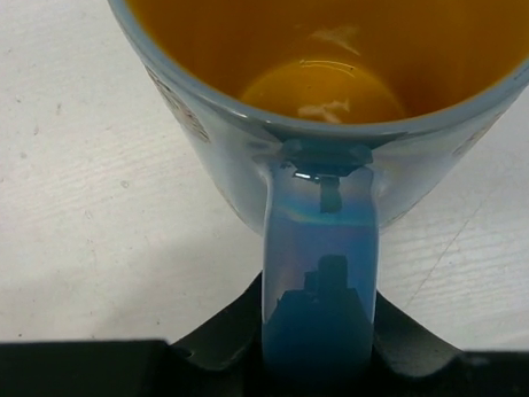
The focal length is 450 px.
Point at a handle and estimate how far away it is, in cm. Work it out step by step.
Pixel: (320, 267)
Endpoints: (264, 269), (375, 275)
Size in the image = sqrt((375 - 264)**2 + (275 - 269)**2) = 111 px
Real size ~ 1.9 cm
Depth = focal length * real size / size in the image = 450 * 1.9 / 111 = 7.7 cm
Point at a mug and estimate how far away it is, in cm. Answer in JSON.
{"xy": [314, 185], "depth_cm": 7.3}
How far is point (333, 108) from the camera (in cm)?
16.9
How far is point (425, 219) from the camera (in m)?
0.202
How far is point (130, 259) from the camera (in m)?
0.214
